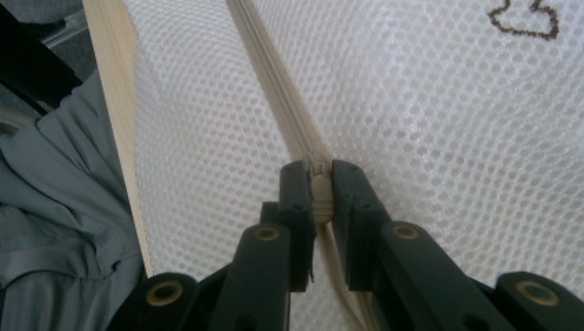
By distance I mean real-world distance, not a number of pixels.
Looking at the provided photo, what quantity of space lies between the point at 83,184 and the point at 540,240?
282mm

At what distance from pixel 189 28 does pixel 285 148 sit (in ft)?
0.307

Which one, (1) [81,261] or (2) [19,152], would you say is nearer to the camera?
(1) [81,261]

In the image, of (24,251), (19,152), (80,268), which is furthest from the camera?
(19,152)

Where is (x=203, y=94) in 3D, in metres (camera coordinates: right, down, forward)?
(-0.042, -0.034, 0.142)

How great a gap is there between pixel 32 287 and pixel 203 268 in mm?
161

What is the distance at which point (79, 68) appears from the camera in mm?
1054

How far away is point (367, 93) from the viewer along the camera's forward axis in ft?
0.407

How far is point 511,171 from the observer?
0.114 metres

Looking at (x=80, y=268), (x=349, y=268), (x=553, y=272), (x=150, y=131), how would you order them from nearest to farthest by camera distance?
(x=349, y=268) < (x=553, y=272) < (x=150, y=131) < (x=80, y=268)

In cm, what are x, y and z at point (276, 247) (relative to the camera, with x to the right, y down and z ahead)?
(-0.3, 1.7, 6.3)

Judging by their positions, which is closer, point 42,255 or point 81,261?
point 42,255

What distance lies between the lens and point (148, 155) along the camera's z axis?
15.0 cm

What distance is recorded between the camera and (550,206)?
114 mm

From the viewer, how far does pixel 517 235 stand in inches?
4.48

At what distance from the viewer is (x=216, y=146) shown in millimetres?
127

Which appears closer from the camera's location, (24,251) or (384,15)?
(384,15)

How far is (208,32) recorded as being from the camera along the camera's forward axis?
0.154 meters

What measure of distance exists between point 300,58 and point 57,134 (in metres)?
0.233

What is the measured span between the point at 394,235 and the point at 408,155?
2.35 inches

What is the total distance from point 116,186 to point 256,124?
175 mm

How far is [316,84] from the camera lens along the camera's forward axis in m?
0.125

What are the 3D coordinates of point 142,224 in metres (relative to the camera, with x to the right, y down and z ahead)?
(-0.078, 0.031, 0.155)
